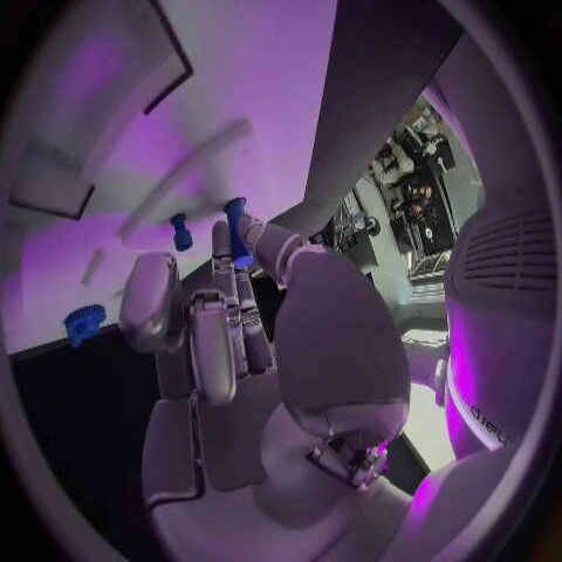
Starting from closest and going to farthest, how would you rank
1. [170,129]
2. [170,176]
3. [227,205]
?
[170,129] < [170,176] < [227,205]

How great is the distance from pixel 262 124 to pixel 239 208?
0.184 ft

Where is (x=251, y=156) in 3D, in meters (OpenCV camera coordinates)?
(-0.018, -0.068, 0.094)

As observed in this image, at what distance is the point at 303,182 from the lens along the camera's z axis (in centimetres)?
17.3

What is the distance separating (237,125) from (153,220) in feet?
0.239

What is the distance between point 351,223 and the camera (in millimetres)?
1344

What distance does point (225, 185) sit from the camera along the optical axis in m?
0.103

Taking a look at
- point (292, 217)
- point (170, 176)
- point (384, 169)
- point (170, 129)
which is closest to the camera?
point (170, 129)

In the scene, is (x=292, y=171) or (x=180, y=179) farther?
(x=292, y=171)

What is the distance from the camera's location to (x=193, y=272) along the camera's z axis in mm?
248

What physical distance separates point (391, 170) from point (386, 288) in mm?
1769

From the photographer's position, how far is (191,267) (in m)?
0.219

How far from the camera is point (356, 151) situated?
0.157 metres

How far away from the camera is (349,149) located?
14.8 centimetres

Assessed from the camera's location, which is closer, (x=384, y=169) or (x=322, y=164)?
(x=322, y=164)

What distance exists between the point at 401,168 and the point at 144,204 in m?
2.547

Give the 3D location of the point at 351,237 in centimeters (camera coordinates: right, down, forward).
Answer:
(72.2, -34.3, 141.0)

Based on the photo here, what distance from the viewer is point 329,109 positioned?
0.085 metres

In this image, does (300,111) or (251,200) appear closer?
(300,111)

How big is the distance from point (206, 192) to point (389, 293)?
345.6 centimetres

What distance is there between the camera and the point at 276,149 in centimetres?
10.1

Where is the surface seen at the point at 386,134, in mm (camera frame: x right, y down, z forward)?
(138, -149, 137)

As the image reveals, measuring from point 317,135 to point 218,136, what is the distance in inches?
3.30
